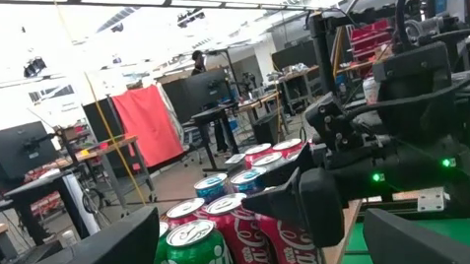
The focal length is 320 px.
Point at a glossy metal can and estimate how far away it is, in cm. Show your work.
Location: (209, 187)
Endpoints: (196, 195), (225, 181)
Size in the image = sqrt((225 - 196)^2 + (195 - 181)^2) = 32 px
Physical size ≈ 4.7 cm
Depth = focal length * physical size / size in the image = 320 * 4.7 / 32 = 47.0 cm
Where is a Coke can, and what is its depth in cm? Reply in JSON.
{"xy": [235, 223], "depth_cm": 37.0}
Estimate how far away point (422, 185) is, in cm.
29.0
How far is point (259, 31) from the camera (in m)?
5.640
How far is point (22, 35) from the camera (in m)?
4.613
